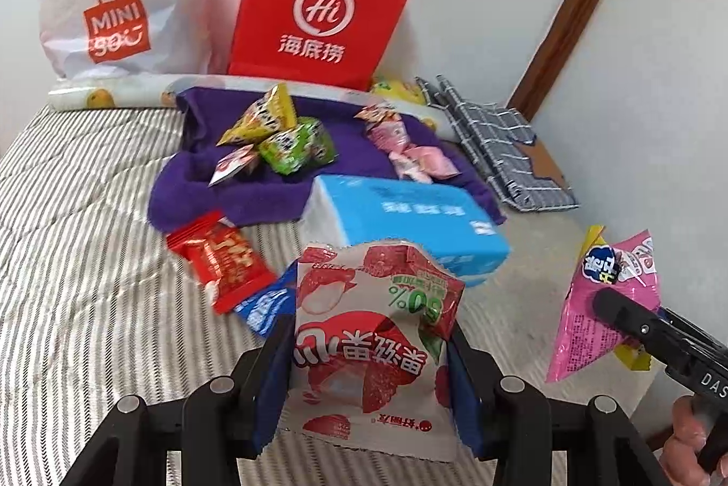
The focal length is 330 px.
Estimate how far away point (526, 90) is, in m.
0.708
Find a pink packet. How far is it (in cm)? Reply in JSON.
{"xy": [584, 324], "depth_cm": 16.2}
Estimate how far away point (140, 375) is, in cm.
14.3
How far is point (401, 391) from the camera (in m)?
0.091
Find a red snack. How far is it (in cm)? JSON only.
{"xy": [219, 259], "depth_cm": 19.5}
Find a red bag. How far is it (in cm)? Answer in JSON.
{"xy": [323, 7], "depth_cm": 37.7}
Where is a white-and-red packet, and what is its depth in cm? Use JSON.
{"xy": [372, 337], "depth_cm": 9.2}
